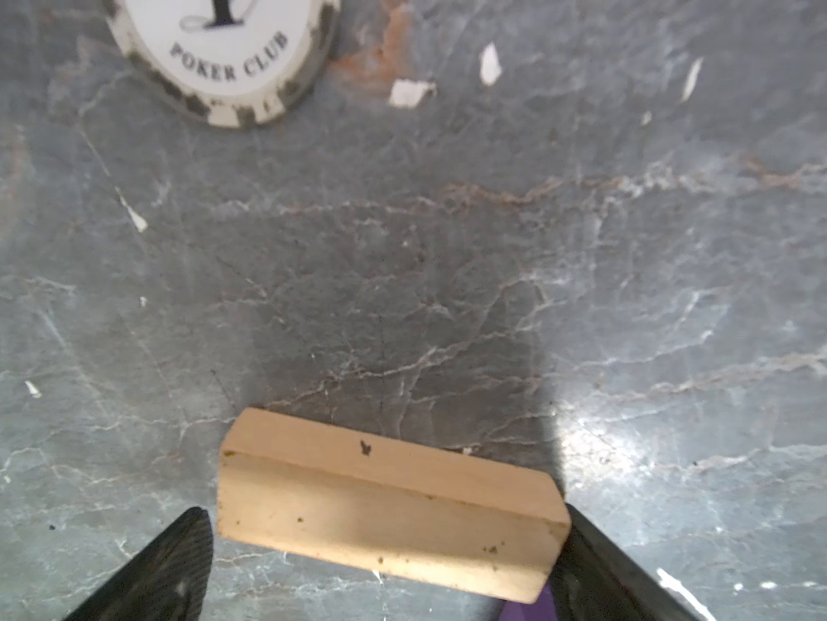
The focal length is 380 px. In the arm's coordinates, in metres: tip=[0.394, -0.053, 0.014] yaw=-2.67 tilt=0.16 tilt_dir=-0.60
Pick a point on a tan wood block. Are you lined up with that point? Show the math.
Tan wood block: pixel (335, 494)
Spot straight below the gripper: (374, 535)
Error right in the image ≈ -0.007 m
Error up in the image ≈ 0.022 m
Image right, in the arm's axes = (cos(yaw), sin(yaw)) = (cos(-2.67), sin(-2.67)) = (-0.891, -0.454)
Image up, in the arm's axes = (-sin(yaw), cos(yaw)) = (0.454, -0.891)
Move = error right × image right + error up × image up = -0.007 × (-0.891, -0.454) + 0.022 × (0.454, -0.891) = (0.016, -0.016) m
New position = tip + move = (0.394, -0.053) + (0.016, -0.016) = (0.410, -0.069) m
Distance to move = √(0.016² + (-0.016)²) = 0.023 m
Lined up (within 0.02 m)? 0.023 ≥ 0.02, so no
